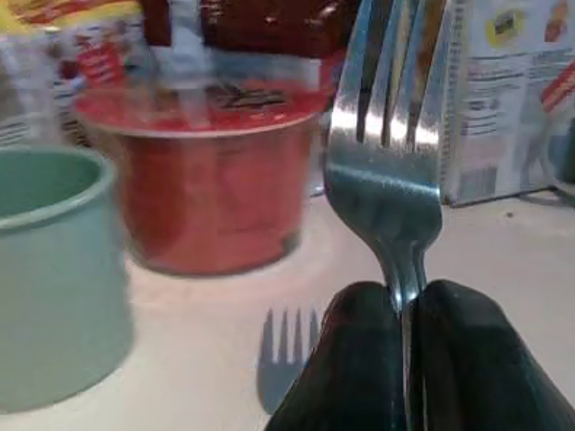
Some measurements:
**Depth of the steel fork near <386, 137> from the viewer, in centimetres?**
~13.1 cm

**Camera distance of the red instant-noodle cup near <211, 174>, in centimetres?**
~28.8 cm

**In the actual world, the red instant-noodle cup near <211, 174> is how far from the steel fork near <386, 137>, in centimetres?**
~16.7 cm

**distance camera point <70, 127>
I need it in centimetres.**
~33.7 cm

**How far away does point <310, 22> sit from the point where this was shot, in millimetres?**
~363 mm

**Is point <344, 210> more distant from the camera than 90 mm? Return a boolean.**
True

